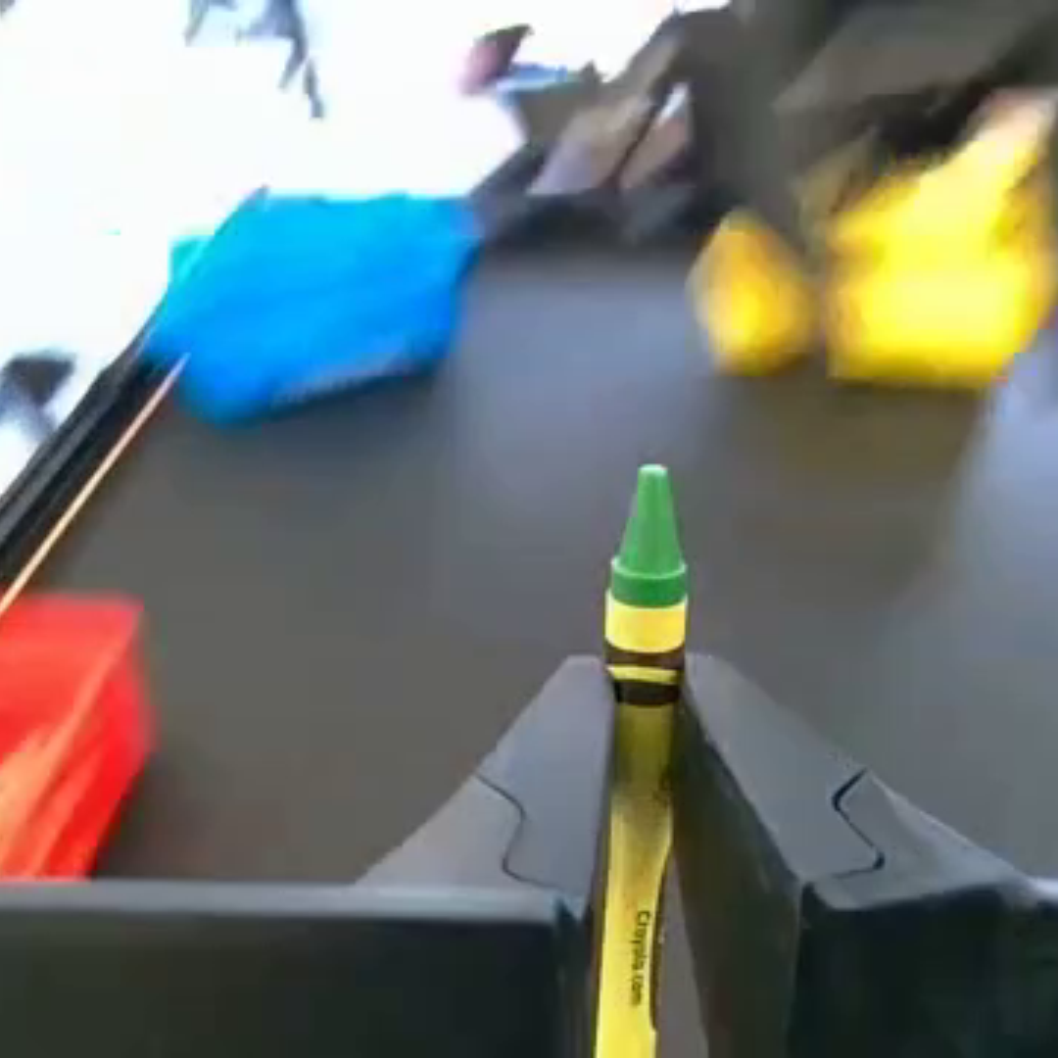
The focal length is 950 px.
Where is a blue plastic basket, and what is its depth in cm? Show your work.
Pixel: (310, 307)
Opposite edges: (160, 310), (459, 310)
Size in pixels = 459 - 160 = 299 px
Physical size ≈ 14.6 cm
Distance = focal length * physical size / size in pixels = 950 * 14.6 / 299 = 46.4 cm
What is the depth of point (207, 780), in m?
0.335
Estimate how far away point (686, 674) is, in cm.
9.5
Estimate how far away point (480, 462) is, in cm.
43.6
